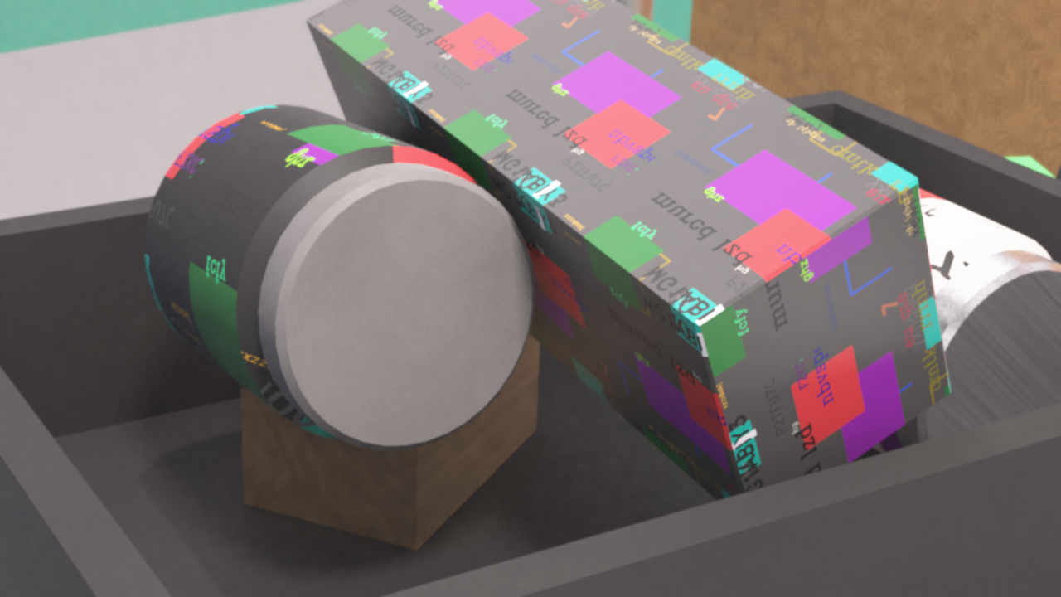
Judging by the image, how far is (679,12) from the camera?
147.35 inches

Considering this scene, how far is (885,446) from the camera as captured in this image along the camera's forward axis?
56.2 centimetres

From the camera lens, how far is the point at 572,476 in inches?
22.49

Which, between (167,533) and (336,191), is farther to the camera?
(167,533)

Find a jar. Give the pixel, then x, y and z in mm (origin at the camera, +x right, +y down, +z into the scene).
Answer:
[341, 275], at (-47, -6, 446)

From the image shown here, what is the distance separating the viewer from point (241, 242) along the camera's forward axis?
0.457 m

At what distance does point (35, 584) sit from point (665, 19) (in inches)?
132.16

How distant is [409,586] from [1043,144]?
0.810 meters

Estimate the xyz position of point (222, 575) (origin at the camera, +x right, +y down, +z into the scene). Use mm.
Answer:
(-87, 78, 511)

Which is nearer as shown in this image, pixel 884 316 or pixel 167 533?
pixel 884 316

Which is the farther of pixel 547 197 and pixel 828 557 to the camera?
pixel 547 197

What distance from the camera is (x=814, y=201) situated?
42.4 cm

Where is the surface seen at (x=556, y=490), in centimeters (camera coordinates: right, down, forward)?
(0.8, 6.0, 56.3)

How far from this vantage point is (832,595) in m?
0.427

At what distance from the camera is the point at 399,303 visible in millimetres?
456

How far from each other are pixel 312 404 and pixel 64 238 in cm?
14.9

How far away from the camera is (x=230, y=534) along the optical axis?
532 mm

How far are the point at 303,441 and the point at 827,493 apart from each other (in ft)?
0.573
